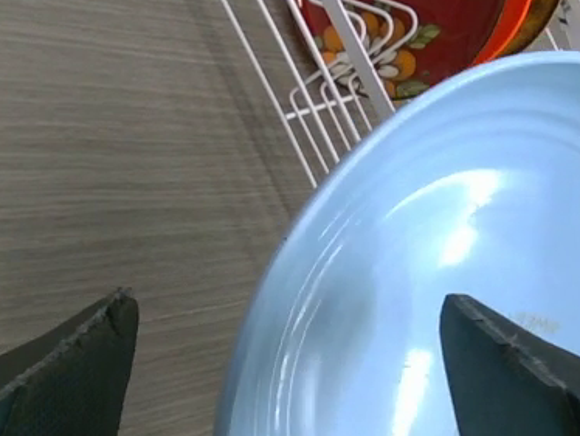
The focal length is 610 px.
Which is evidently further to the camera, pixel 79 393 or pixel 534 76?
pixel 534 76

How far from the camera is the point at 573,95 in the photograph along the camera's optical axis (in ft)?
0.570

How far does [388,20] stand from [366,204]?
0.288m

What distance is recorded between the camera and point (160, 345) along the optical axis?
12.76 inches

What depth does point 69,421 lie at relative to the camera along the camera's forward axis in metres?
0.100

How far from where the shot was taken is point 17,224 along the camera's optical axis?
300mm

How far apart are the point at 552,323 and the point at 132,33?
29.3 cm

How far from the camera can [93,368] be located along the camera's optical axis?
0.112m

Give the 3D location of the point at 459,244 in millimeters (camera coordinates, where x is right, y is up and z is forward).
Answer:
(51, -8, 180)

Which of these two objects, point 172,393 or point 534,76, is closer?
point 534,76

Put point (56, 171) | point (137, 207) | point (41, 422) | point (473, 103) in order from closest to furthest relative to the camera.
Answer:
1. point (41, 422)
2. point (473, 103)
3. point (56, 171)
4. point (137, 207)

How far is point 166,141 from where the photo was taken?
36.5 centimetres

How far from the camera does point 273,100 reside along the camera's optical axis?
41.7cm

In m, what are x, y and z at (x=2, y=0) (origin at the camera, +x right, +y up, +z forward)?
(-0.154, 0.116, 0.330)

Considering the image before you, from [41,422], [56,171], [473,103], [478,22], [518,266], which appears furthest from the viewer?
[478,22]

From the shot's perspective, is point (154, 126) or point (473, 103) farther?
point (154, 126)

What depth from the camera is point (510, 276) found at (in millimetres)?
190

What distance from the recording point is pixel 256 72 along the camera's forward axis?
0.424 m

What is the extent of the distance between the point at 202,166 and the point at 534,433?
1.006 ft

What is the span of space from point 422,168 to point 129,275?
0.206m

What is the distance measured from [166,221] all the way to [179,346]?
0.071 m

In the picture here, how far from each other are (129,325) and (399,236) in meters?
0.076

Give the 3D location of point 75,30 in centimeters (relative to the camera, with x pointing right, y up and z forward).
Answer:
(-12.2, 10.7, 35.1)
